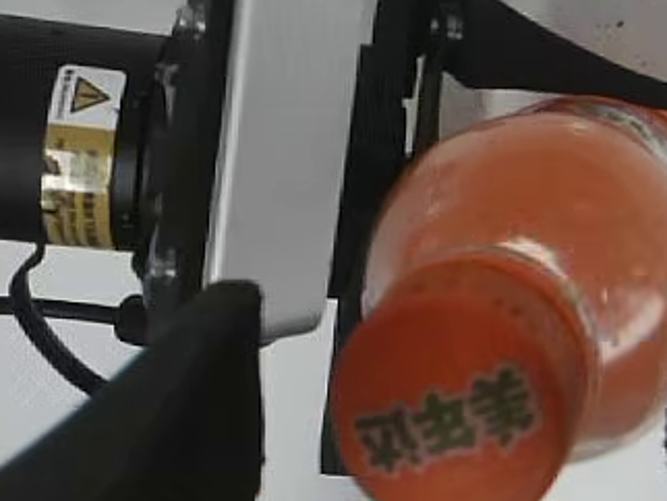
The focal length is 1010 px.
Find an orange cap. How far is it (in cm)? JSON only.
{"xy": [458, 388], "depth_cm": 11.7}
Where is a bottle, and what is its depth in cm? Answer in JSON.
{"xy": [508, 352], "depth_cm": 11.7}
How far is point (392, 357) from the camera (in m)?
0.118
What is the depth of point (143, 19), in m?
0.386
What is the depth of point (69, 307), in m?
0.307
